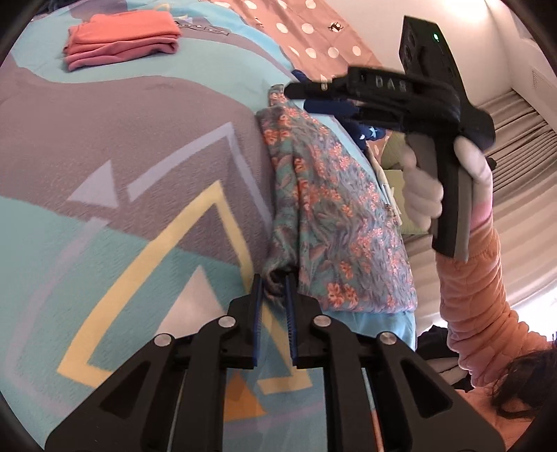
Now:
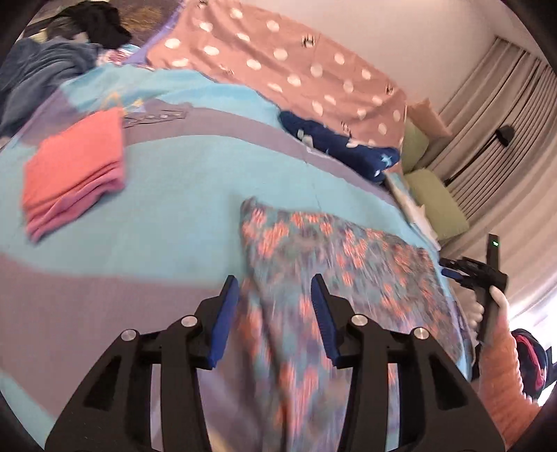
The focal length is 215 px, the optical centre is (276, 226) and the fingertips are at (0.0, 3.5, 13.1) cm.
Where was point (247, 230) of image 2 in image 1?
[274, 97]
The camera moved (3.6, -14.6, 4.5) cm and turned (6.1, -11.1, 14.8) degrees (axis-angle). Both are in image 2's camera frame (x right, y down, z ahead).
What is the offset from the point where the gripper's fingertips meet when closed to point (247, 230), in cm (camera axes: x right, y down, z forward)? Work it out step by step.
In image 1: (274, 97)
Lens distortion: too large to triangulate
Depth ≈ 21.6 cm
Right of the camera = (x - centre x) * depth / focal length = (247 - 276) * 21.6 / 215 = -2.9 cm
Down from the camera = (y - centre y) * depth / focal length = (230 - 226) * 21.6 / 215 = 0.4 cm
Offset = (right, down, depth) - fingertips = (-2.9, 0.4, 21.6) - (0.0, 3.5, 13.1) = (-2.9, -3.1, 8.5) cm
Between the fingers? no
